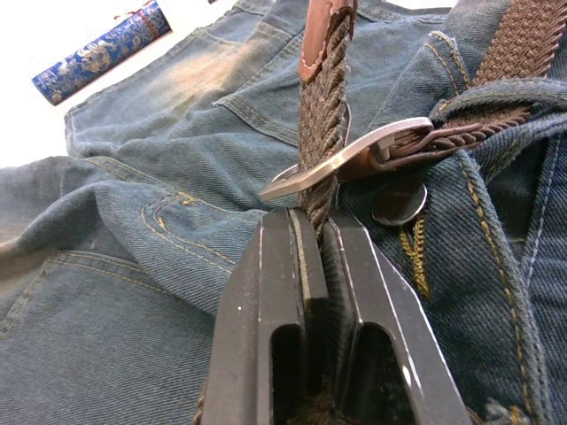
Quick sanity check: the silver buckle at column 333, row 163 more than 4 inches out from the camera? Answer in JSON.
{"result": false}
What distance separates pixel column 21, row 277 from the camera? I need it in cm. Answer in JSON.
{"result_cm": 22}
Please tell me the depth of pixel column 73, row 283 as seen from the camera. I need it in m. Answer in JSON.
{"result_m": 0.20}
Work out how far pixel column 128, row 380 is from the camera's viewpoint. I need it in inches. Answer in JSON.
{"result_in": 6}
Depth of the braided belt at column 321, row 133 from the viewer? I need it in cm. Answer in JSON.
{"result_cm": 8}
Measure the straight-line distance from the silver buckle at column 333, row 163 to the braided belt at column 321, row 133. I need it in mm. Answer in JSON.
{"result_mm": 10}
